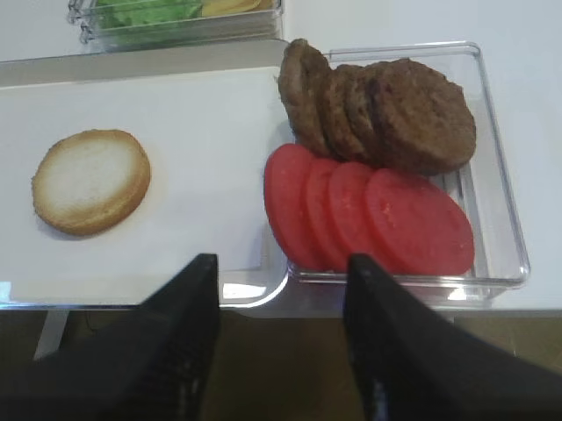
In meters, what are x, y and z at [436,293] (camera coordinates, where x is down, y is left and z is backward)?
(0.059, -0.094, -0.265)

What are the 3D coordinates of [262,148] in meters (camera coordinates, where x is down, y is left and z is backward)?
(-0.041, 0.017, -0.362)

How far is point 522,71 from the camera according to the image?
37.1 centimetres

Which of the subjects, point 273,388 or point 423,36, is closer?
point 423,36

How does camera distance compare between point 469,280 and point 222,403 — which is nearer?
point 469,280

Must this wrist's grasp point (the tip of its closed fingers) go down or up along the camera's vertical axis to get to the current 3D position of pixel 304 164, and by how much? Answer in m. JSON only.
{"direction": "up", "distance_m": 0.047}

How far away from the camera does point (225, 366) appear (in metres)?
1.087

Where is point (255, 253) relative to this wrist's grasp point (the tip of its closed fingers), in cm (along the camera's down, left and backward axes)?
(1.6, 2.0, -19.0)

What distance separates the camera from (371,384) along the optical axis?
9.4 cm

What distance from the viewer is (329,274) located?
25.0 cm

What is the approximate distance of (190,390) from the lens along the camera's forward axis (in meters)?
0.092

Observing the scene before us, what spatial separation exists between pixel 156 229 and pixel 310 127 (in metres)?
0.145

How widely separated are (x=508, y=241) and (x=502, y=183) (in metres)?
0.036

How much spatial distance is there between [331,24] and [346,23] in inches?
0.59

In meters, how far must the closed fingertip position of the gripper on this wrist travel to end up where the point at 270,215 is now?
0.122

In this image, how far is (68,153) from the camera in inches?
14.16

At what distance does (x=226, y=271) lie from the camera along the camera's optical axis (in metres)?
0.307

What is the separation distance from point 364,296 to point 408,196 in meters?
0.206

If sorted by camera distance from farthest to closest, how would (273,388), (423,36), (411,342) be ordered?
(273,388) → (423,36) → (411,342)

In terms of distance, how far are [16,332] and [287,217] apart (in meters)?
1.187

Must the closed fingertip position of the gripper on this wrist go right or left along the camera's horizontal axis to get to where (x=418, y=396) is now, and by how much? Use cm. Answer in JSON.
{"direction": "right", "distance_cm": 2.0}

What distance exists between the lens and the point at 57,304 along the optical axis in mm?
287

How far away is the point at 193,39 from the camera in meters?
0.411

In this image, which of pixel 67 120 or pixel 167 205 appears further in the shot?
pixel 67 120

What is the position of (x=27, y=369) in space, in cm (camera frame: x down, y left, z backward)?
(2.5, 3.7, -6.2)

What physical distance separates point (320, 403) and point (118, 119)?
85.9cm

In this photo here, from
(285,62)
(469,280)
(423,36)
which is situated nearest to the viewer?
(469,280)
